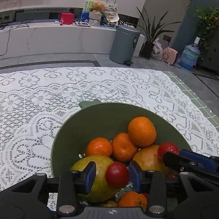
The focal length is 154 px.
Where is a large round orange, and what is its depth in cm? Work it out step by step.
Location: (141, 131)
Endpoints: (135, 117), (148, 146)
Apparent size = sqrt((148 - 135)**2 + (146 - 117)**2) = 32 px
Physical size ~ 4.8 cm
Distance = focal length * physical size / apparent size = 154 * 4.8 / 32 = 23.1 cm
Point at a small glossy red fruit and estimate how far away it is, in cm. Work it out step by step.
Location: (117, 174)
Endpoints: (106, 169), (128, 182)
Apparent size = sqrt((128 - 106)**2 + (182 - 169)**2) = 26 px
Physical size ~ 2.8 cm
Distance = focal length * physical size / apparent size = 154 * 2.8 / 26 = 16.6 cm
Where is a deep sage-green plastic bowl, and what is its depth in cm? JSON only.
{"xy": [74, 132], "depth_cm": 20.8}
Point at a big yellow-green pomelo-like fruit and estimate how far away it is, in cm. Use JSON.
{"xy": [99, 188], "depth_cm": 17.2}
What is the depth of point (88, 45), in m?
1.48
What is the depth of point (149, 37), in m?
1.72
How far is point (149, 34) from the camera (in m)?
1.70
